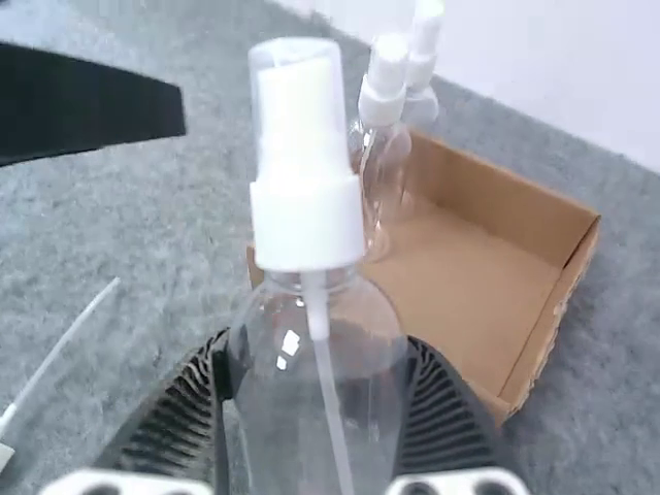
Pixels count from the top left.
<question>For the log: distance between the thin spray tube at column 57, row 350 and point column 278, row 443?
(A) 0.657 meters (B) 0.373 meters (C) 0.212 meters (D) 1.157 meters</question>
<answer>(C) 0.212 meters</answer>
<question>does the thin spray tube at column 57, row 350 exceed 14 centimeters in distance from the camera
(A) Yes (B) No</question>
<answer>(A) Yes</answer>
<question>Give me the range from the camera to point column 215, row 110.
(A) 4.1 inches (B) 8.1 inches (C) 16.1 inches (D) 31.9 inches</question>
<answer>(C) 16.1 inches</answer>
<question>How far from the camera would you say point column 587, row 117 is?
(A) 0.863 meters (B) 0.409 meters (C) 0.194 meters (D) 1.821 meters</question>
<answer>(B) 0.409 meters</answer>
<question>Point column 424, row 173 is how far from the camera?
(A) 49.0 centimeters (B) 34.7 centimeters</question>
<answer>(B) 34.7 centimeters</answer>
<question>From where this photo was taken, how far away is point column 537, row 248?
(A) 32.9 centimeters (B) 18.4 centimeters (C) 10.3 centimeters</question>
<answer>(A) 32.9 centimeters</answer>
